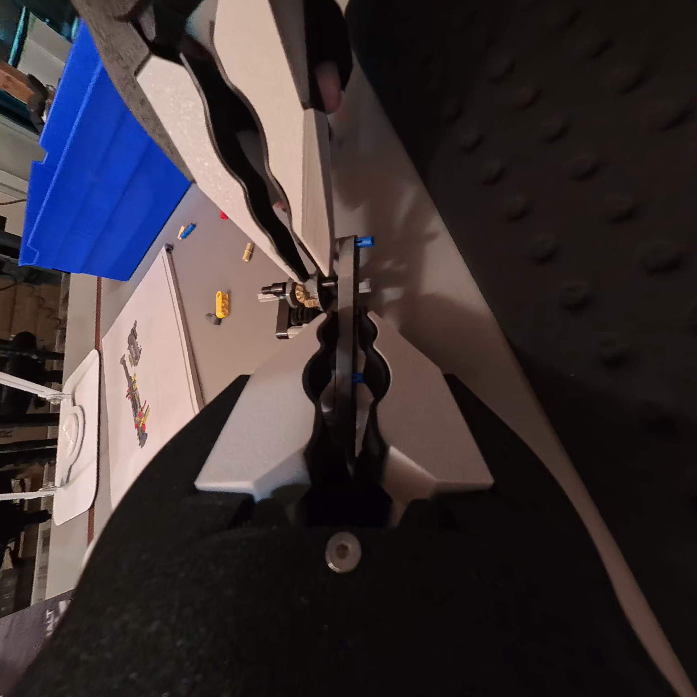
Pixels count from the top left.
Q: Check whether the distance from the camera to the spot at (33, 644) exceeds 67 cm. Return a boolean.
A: false
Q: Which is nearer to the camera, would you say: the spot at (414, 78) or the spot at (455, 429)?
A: the spot at (455, 429)
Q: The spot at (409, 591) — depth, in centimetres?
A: roughly 5 cm
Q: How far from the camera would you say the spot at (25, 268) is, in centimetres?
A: roughly 328 cm
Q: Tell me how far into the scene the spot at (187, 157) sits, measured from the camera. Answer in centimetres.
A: roughly 13 cm
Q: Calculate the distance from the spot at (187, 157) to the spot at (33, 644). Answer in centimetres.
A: roughly 44 cm
